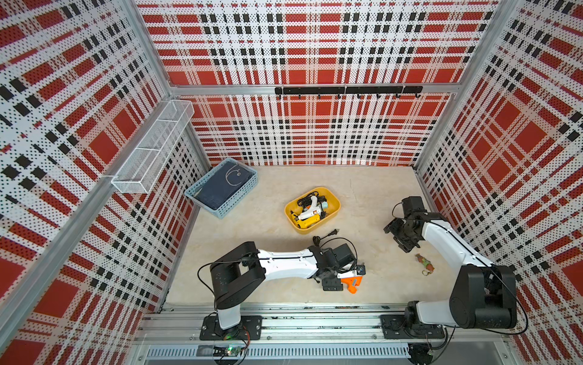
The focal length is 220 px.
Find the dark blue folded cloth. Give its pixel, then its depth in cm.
(231, 175), 109.3 cm
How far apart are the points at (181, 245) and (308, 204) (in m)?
0.600
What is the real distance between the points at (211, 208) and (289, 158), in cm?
51.1
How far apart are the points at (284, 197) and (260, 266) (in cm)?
63.6
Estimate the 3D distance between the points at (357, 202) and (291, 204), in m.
0.332
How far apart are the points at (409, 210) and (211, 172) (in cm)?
91.4
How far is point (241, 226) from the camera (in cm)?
100.9
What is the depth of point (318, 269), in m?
0.585
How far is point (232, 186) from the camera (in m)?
1.057
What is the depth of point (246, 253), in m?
0.474
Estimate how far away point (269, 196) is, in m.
1.116
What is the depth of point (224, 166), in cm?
115.1
